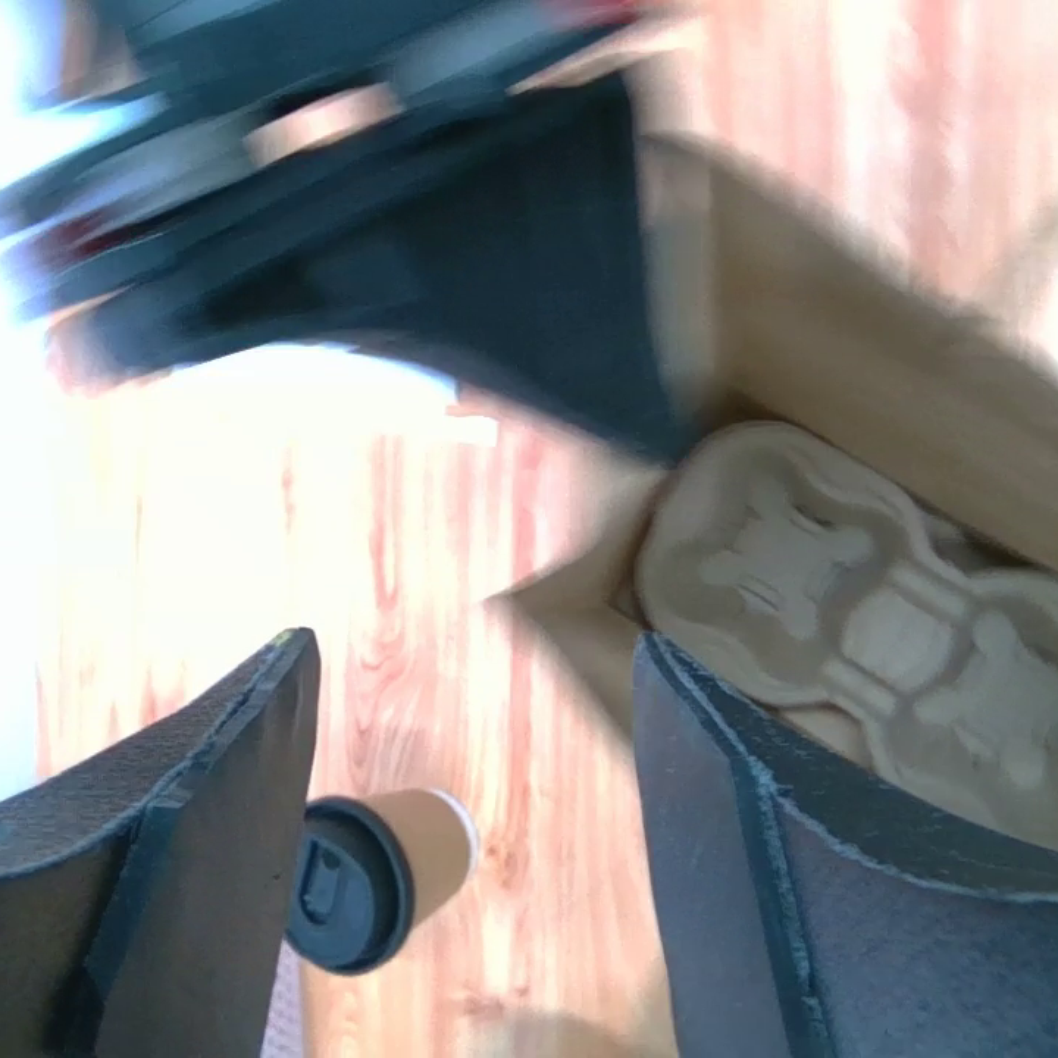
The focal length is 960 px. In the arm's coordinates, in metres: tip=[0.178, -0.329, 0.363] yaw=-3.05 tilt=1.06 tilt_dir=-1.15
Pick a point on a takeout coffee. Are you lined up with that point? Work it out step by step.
Takeout coffee: at (382, 873)
Where the gripper would land if lowered straight down: (844, 641)
Gap right in the picture ~ -0.204 m
Gap up in the picture ~ -0.114 m
Picture right, in the arm's axes = (cos(yaw), sin(yaw)) = (cos(-3.05), sin(-3.05)) = (-0.996, -0.091)
Picture up, in the arm's axes = (-sin(yaw), cos(yaw)) = (0.091, -0.996)
Move = gap right * picture right + gap up * picture up = -0.204 * (-0.996, -0.091) + (-0.114) * (0.091, -0.996) = (0.193, 0.132) m
Goal = tip + move = (0.178, -0.329) + (0.193, 0.132) = (0.371, -0.197) m
Length of the move = sqrt(0.193**2 + 0.132**2) = 0.234 m
Lined up (within 0.02 m)? 0.234 >= 0.02, so no
